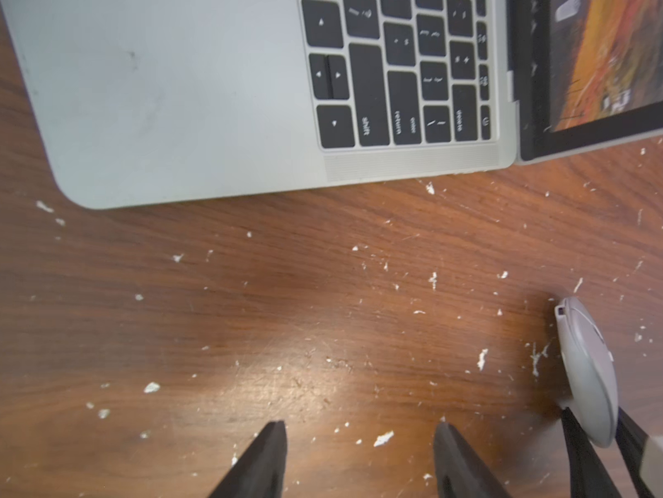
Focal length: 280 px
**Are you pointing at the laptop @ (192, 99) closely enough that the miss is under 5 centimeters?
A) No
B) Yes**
A

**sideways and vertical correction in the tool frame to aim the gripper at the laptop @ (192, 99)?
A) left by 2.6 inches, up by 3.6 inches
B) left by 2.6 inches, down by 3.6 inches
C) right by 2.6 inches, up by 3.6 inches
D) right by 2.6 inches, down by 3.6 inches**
A

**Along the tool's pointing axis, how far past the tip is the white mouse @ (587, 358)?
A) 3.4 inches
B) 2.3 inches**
A

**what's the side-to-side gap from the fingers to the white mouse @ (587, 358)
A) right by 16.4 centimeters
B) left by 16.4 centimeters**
A

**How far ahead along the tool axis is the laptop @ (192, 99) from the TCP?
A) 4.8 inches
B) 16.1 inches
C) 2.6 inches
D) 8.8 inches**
C

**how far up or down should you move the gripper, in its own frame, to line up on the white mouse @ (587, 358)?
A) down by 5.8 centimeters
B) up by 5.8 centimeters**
A

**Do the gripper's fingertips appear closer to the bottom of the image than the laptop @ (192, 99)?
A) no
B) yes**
B

